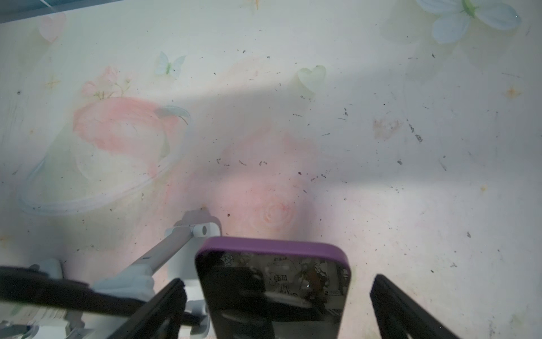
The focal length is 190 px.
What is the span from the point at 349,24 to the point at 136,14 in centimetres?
30.7

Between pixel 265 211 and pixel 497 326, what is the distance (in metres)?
0.24

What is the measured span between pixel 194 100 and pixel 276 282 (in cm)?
24.1

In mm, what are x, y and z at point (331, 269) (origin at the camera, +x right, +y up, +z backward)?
(23, -36, -80)

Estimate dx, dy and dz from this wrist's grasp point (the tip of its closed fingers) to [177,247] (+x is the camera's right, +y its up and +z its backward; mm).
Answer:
(-91, -12, -86)

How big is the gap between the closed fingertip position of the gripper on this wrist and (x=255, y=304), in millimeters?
13

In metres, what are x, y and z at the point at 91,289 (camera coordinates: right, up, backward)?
(-0.084, -0.048, -0.087)

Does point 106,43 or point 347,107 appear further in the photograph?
point 106,43

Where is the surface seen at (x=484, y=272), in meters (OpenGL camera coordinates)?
(0.201, -0.086, -0.183)

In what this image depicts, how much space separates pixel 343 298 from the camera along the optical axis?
0.09 metres

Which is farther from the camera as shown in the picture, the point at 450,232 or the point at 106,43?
the point at 106,43

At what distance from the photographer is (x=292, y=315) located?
96 mm

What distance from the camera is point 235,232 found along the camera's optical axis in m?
0.22

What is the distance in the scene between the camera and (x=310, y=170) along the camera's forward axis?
0.714 ft

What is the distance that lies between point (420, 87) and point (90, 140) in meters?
0.43

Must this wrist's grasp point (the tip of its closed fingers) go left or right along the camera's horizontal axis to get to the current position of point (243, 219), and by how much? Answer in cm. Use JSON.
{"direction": "left", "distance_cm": 3.6}

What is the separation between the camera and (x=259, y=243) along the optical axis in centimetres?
8.4

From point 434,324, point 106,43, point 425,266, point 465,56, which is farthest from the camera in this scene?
point 106,43

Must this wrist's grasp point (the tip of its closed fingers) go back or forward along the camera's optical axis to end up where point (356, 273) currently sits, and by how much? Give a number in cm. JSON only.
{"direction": "forward", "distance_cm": 10.2}

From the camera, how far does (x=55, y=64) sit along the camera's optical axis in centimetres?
29.2

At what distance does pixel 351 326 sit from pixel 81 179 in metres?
0.37

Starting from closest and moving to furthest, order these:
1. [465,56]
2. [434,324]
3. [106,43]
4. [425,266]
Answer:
[434,324], [425,266], [465,56], [106,43]

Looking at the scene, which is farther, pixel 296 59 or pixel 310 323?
pixel 296 59

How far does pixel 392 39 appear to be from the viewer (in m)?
0.23

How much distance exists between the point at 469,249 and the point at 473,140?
4.10 inches

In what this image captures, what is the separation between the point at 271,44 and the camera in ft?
0.81

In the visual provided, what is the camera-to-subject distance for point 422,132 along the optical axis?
207 mm
